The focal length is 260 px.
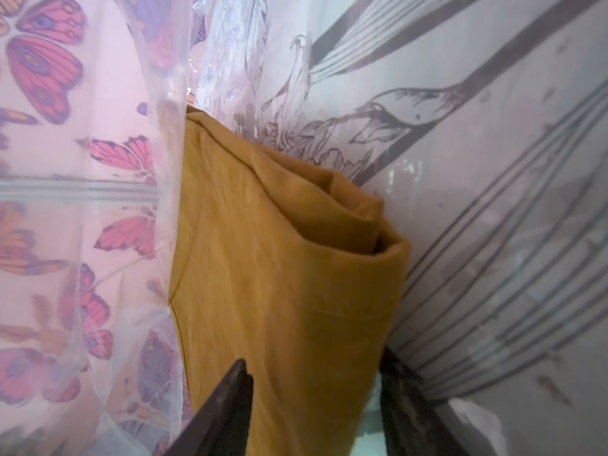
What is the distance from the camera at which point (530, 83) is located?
59 millimetres

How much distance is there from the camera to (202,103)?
1.144 feet

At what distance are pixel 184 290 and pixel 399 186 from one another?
243 millimetres

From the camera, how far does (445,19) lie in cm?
7.6

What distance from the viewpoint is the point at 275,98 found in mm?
168

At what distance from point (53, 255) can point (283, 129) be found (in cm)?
57.7

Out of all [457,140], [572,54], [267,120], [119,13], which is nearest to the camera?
[572,54]

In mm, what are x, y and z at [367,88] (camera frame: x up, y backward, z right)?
(51, -102, 25)

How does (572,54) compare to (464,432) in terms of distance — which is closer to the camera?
(572,54)

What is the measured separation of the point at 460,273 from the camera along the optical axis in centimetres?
7.4

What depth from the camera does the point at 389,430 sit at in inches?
3.27

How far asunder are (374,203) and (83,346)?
0.597m

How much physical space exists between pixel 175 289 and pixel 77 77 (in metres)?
0.315

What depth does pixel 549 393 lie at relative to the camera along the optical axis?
5.8 centimetres

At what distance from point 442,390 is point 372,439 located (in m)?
0.043

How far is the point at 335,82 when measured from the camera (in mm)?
118

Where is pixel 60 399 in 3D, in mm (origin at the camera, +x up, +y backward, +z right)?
(-258, -439, -391)

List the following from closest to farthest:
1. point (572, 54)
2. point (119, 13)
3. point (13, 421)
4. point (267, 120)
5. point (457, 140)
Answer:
point (572, 54) → point (457, 140) → point (267, 120) → point (119, 13) → point (13, 421)

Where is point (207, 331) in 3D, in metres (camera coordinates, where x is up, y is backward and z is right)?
(-0.078, -0.216, -0.077)

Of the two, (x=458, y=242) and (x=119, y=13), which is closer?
(x=458, y=242)

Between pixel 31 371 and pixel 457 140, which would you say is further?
pixel 31 371

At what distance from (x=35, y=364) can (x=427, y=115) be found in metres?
0.640

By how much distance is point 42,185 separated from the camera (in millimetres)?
518
